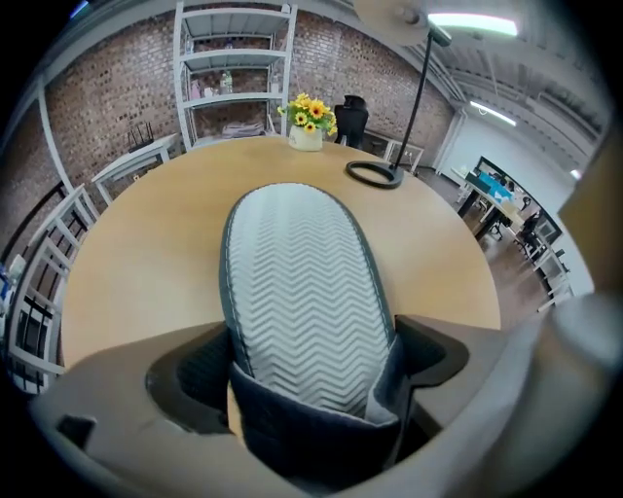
the spot at pixel 193,264 distance from lens (meters)	0.166
the spot at pixel 202,281 range from camera (meters)	0.154
the spot at pixel 223,149 z-depth (meters)	0.477
depth at the spot at pixel 365,212 (meters)	0.289
the spot at pixel 223,149 to the spot at pixel 193,264 dist (meters)	0.572
